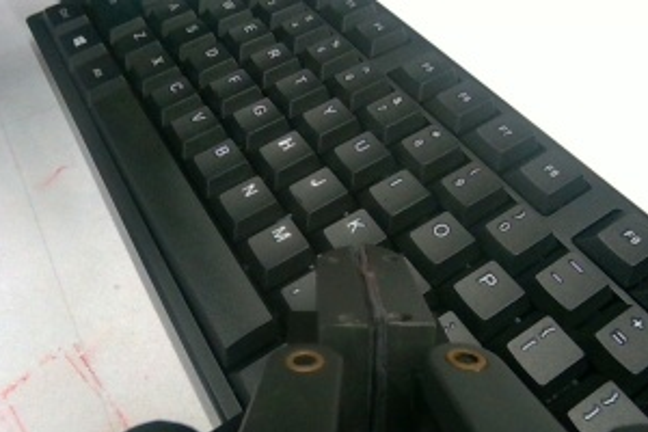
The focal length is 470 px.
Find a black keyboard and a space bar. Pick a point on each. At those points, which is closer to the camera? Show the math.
Black keyboard: at (294, 137), depth ≈ 15.0 cm
Space bar: at (234, 318), depth ≈ 12.2 cm
Comparison: 12.2 < 15.0
Answer: space bar
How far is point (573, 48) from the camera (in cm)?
19.8
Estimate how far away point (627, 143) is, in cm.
17.1
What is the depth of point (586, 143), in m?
0.172
